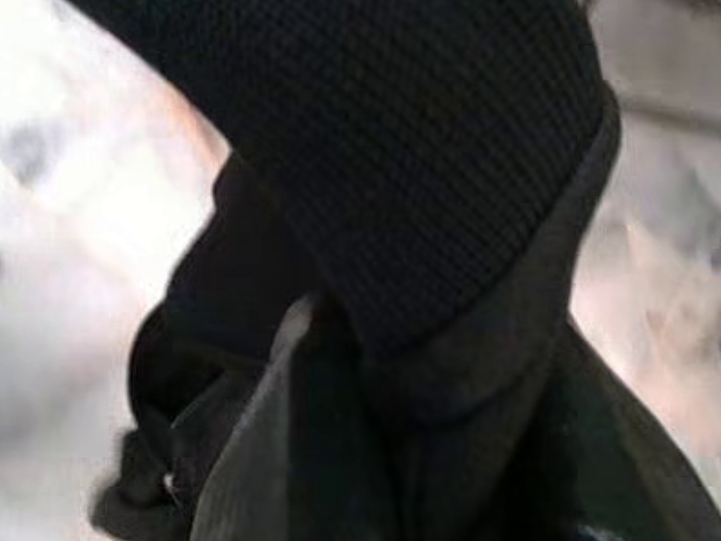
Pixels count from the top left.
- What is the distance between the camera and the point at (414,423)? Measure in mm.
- 60 millimetres
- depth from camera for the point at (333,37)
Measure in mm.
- 55 millimetres
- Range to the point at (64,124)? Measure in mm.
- 921 millimetres
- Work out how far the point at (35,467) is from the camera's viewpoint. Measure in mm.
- 805 millimetres
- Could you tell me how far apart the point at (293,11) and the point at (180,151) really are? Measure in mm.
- 952 millimetres
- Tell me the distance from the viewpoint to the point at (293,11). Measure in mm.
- 56 millimetres
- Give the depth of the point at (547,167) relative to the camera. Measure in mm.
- 58 millimetres
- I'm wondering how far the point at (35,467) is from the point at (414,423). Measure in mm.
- 855 millimetres
